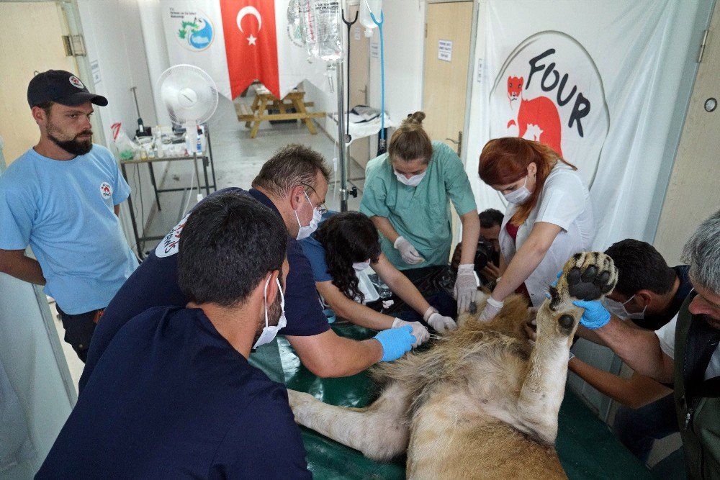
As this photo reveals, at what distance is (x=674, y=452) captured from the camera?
1.73 meters

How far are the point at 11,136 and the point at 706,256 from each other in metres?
4.10

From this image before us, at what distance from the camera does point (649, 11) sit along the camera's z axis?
199 cm

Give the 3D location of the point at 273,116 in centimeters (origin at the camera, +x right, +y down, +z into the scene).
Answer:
(-160, -229, 832)

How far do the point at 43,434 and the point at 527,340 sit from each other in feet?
6.78

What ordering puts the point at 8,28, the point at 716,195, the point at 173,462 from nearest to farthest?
1. the point at 173,462
2. the point at 716,195
3. the point at 8,28

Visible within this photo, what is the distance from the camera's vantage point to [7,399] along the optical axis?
5.44 feet

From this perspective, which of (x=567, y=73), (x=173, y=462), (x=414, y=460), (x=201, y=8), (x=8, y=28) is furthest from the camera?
(x=201, y=8)

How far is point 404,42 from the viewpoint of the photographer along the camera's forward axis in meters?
4.83

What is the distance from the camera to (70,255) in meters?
2.00

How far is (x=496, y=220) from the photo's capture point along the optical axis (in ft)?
9.13

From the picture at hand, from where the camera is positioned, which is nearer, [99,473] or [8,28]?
[99,473]

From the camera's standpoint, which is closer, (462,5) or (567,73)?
(567,73)

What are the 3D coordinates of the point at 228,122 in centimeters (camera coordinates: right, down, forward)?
(-290, -259, 992)

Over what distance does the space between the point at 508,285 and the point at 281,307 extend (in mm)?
1117

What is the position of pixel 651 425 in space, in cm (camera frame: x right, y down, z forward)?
(118, 75, 181)

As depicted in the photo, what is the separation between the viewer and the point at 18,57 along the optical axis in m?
3.21

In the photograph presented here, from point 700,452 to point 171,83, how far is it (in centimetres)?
393

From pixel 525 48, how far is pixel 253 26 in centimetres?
362

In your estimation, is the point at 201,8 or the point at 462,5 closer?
the point at 462,5

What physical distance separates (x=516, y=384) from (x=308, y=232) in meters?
0.91

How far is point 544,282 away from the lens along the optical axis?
6.82 ft

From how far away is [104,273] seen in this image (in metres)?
2.12
